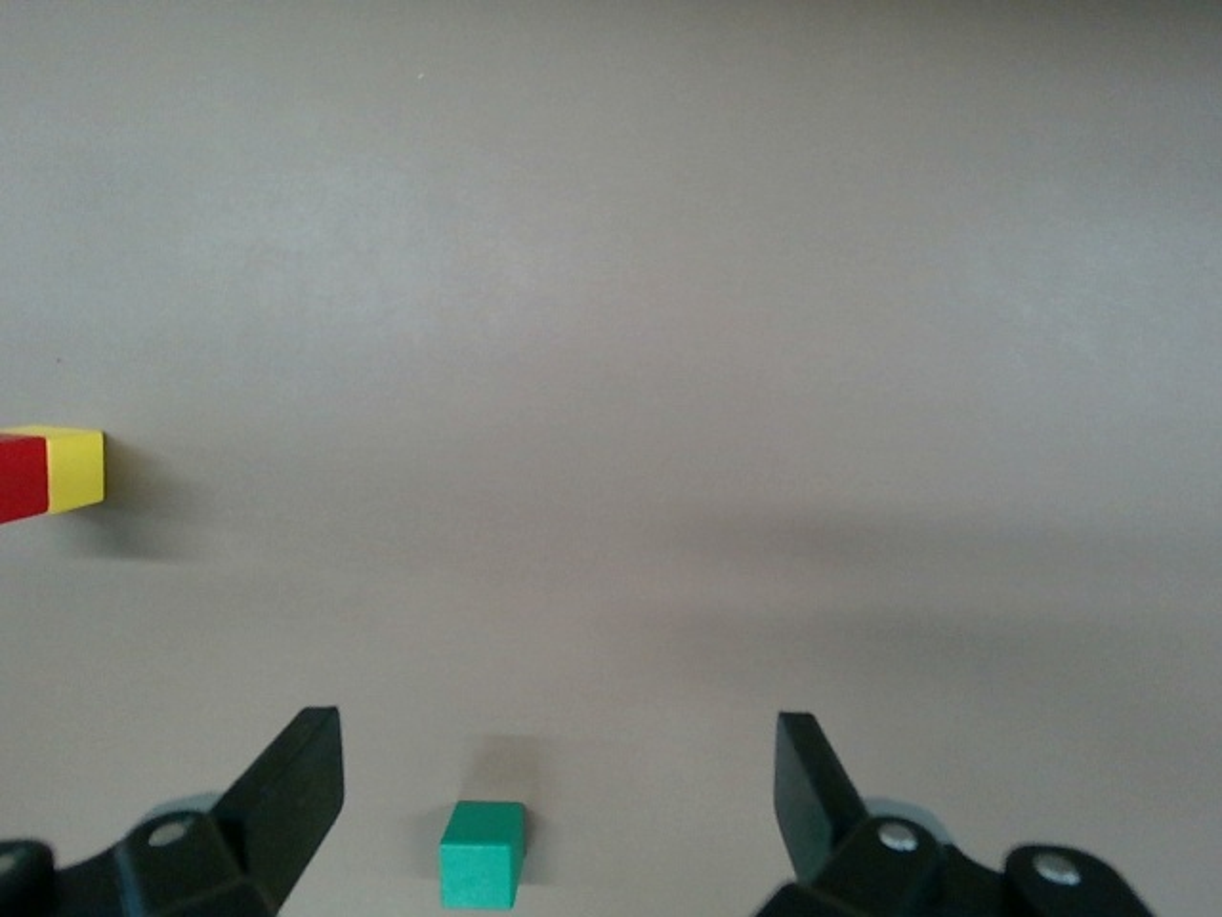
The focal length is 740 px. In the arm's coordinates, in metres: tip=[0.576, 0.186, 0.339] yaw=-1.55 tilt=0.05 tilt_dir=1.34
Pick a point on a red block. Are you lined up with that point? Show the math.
Red block: pixel (20, 478)
Where the gripper would land: (617, 496)
Gap right in the image ~ -0.359 m
Gap up in the image ~ 0.025 m
Image right, in the arm's axes = (cos(yaw), sin(yaw)) = (cos(-1.55), sin(-1.55)) = (0.021, -1.000)
Image up, in the arm's axes = (-sin(yaw), cos(yaw)) = (1.000, 0.021)
Move = gap right * image right + gap up * image up = -0.359 * (0.021, -1.000) + 0.025 * (1.000, 0.021) = (0.017, 0.360) m
Goal = tip + move = (0.576, 0.186) + (0.017, 0.360) = (0.593, 0.546) m
Distance to move = sqrt(0.017**2 + 0.360**2) = 0.360 m
Lined up (within 0.02 m)? 0.360 >= 0.02, so no
